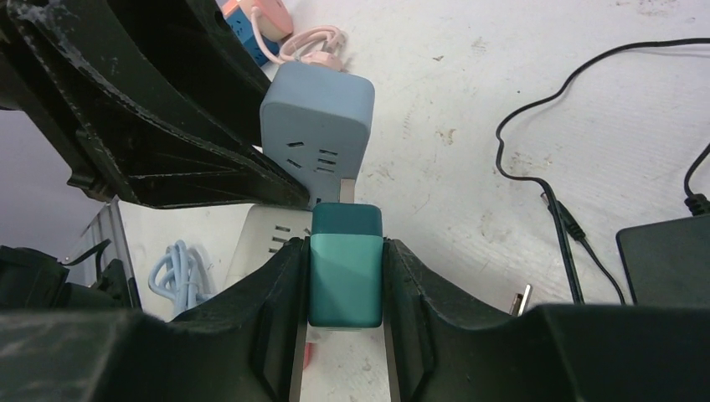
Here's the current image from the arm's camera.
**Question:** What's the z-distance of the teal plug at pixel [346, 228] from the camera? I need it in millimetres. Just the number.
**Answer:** 133

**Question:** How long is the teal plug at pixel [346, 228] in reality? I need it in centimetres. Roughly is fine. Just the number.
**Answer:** 4

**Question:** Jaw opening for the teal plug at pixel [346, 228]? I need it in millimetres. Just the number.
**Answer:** 25

